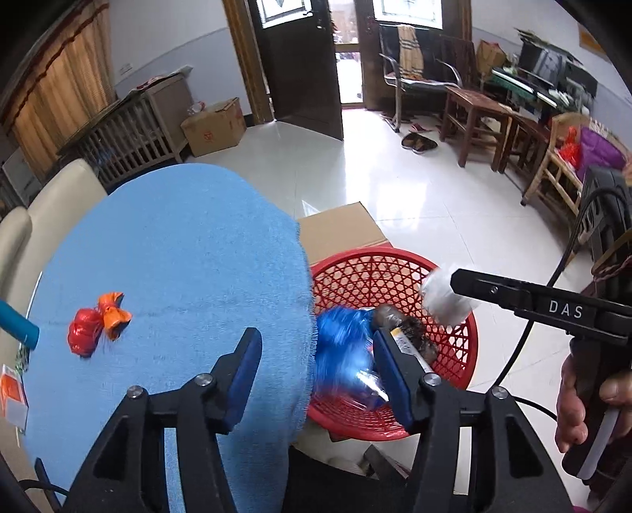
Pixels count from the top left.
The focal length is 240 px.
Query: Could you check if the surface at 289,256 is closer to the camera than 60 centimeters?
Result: yes
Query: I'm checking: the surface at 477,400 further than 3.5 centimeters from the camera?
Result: yes
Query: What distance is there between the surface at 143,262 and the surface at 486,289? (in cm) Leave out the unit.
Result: 43.2
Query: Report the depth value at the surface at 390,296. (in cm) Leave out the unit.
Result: 36.4
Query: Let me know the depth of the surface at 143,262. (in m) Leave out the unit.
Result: 0.321
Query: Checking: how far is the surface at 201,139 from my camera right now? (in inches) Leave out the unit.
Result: 70.0
